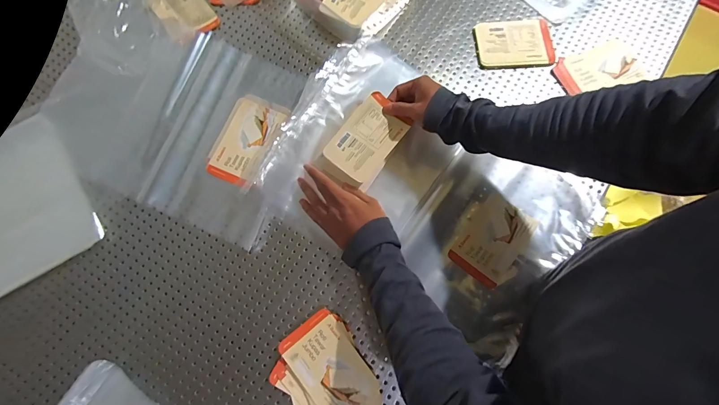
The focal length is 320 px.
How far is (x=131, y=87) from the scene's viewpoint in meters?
0.537

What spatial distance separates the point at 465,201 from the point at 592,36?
39.2 centimetres

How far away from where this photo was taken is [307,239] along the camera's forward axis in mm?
501

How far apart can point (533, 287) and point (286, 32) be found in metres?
0.585

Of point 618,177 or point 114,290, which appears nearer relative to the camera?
point 618,177

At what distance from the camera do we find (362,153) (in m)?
0.490

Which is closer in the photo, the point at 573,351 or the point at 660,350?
the point at 660,350

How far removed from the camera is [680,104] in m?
0.281

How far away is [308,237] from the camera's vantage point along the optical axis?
502 mm

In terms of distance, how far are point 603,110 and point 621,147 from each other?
4.1 cm

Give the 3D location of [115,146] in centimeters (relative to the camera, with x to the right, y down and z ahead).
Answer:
(-38.9, -9.0, 51.0)

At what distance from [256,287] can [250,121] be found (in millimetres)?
267

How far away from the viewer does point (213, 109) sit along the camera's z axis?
537 mm

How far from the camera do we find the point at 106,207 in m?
0.497

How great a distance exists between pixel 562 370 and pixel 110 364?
0.552m

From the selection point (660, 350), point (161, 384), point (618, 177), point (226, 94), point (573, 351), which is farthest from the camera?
point (226, 94)

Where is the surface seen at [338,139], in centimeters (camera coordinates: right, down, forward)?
(-3.2, -9.7, 49.2)

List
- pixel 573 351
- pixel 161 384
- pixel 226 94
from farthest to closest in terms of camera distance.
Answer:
pixel 226 94, pixel 161 384, pixel 573 351

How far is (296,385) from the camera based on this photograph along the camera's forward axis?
0.444m

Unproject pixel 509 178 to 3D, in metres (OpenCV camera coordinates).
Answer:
(0.241, -0.039, 0.515)

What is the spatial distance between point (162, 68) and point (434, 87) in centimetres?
46.6

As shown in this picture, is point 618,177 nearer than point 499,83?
Yes

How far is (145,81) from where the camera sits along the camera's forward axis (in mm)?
545
